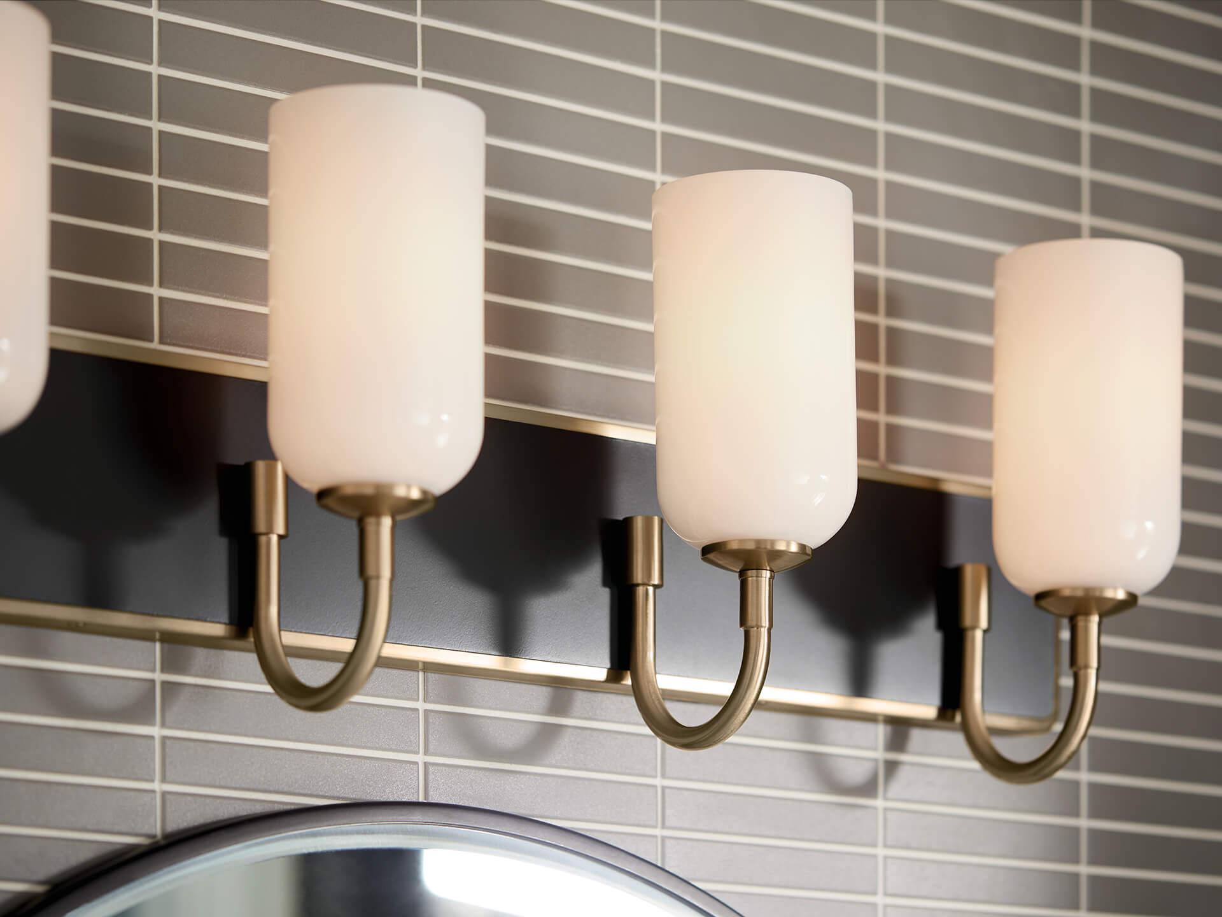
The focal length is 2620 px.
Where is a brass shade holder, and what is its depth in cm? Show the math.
Location: (373, 576)
Edge pixels: (307, 708), (341, 486)
Apparent size = sqrt((341 - 307)^2 + (708 - 486)^2) = 225 px
True size: about 10.3 cm
Depth = focal length * true size / apparent size = 2620 * 10.3 / 225 = 119.9 cm
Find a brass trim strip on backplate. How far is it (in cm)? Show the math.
Location: (491, 404)
Edge pixels: (51, 337), (990, 491)
Apparent size = sqrt((990 - 51)^2 + (491 - 337)^2) = 952 px
True size: about 48.2 cm
Depth = focal length * true size / apparent size = 2620 * 48.2 / 952 = 132.7 cm
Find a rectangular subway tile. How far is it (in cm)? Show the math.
Location: (286, 719)
Edge pixels: (161, 704), (418, 733)
Apparent size = sqrt((418 - 161)^2 + (733 - 704)^2) = 259 px
True size: about 12.5 cm
Depth = focal length * true size / apparent size = 2620 * 12.5 / 259 = 126.4 cm
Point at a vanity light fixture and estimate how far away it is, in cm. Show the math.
Location: (366, 335)
Edge pixels: (328, 707), (391, 86)
Apparent size = sqrt((391 - 328)^2 + (707 - 86)^2) = 624 px
True size: about 28.1 cm
Depth = focal length * true size / apparent size = 2620 * 28.1 / 624 = 118.0 cm
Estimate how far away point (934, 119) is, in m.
1.52
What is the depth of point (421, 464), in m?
1.17
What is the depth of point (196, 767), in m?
1.24
